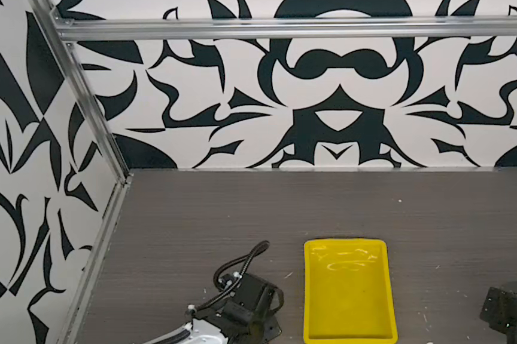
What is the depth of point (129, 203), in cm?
120.8
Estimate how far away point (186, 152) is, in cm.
123.7
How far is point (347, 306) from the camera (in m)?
0.97
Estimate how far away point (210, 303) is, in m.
0.72
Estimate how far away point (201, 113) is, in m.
1.15
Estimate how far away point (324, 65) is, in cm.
105.3
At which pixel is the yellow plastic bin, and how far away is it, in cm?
(349, 305), 97.1 cm
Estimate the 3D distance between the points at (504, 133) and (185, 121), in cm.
83.9
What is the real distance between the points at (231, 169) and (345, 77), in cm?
42.5
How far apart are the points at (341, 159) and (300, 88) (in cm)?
25.4
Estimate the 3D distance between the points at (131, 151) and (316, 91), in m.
0.54
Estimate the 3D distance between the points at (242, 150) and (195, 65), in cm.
27.1
